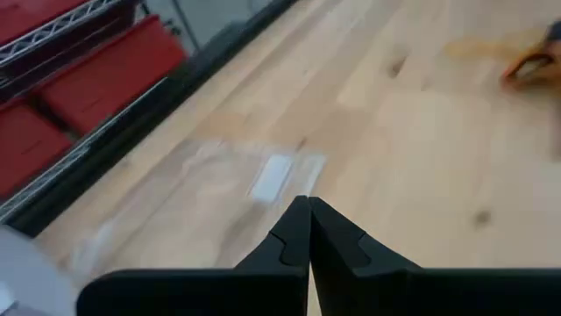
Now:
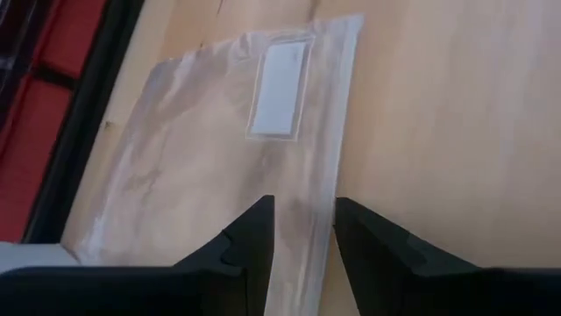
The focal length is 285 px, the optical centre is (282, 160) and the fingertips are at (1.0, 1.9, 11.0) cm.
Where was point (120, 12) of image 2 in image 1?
[172, 98]
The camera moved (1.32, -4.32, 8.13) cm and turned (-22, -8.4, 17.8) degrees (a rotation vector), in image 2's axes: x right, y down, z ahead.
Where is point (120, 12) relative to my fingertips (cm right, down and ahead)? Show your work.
Match in image 1: (172, 98)
Lens distortion: small
Without the rotation = (172, 98) rotated by (22, 8.4, -17.8) degrees = (173, 12)
Shift in x = 173 - 120 = 53 px
Pixels from centre = 173 - 282 = -109 px
Depth = (focal length · move right - pixels from centre · move ahead) / shift = (285 · 1.32 - (-109) · 8.13) / 53 = (376.2 - (-886.17)) / 53 = 1262.37 / 53 = 23.8 cm
Right of the camera ≈ -13.7 cm
Down from the camera ≈ -12.5 cm
Offset = (right, down, depth) - fingertips = (-13.7, -12.5, 23.8) - (1.0, 1.9, 11.0) = (-14.7, -14.4, 12.8) cm
Would the fingertips close on that exact spot? no
